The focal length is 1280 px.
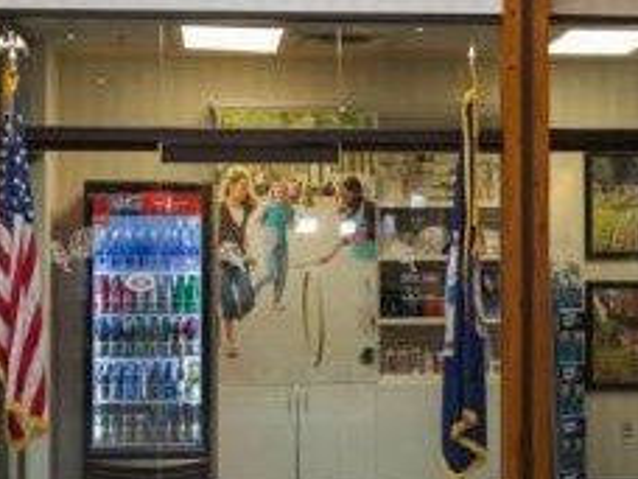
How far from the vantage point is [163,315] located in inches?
313

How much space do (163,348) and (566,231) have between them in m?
2.77

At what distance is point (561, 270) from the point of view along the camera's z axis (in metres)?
8.44

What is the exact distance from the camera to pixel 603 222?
335 inches

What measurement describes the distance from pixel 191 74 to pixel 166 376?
1907 mm

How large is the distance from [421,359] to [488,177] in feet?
4.07

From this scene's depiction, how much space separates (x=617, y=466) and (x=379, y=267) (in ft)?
6.75

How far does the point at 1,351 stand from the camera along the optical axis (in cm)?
658

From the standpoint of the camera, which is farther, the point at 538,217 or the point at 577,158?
the point at 577,158

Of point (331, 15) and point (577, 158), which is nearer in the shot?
point (331, 15)

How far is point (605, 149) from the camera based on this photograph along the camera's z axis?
23.4 ft

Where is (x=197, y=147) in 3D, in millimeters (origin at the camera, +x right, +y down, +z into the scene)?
(-663, -502, 6954)

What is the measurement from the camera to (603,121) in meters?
7.65

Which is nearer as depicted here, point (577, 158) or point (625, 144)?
point (625, 144)

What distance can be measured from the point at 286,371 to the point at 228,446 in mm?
600

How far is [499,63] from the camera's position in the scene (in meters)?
7.04

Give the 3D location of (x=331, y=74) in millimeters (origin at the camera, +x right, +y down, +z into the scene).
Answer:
(74, -976, 7570)

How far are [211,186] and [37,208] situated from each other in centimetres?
112

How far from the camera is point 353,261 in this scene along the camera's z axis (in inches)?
321

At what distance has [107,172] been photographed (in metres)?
7.74

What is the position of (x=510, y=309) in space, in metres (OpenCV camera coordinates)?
(1.03, 0.38, 6.85)
